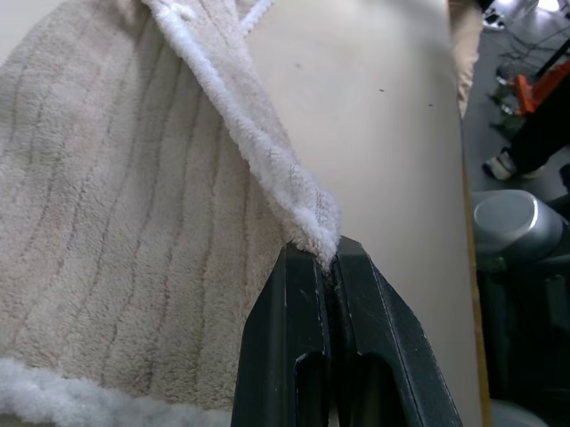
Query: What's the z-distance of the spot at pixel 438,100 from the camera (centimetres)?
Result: It's about 25.3 cm away.
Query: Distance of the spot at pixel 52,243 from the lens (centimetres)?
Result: Estimated at 10.2 cm.
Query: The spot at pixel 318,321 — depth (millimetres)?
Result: 61 mm from the camera.
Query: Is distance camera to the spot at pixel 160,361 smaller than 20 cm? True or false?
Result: True
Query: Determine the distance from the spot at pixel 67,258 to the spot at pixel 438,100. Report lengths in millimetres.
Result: It comes to 251 mm.
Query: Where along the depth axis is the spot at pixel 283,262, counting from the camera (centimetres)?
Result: I'd estimate 7.3 cm.
